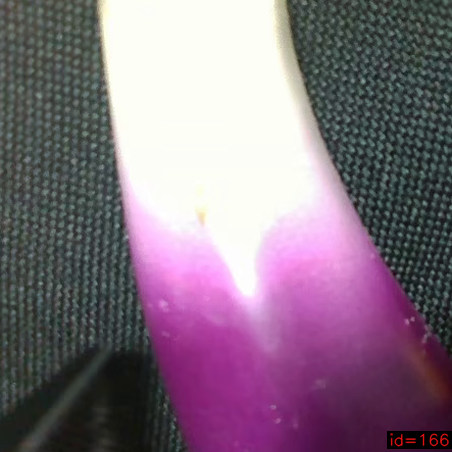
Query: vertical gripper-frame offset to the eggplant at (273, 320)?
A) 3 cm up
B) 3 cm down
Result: A) 3 cm up
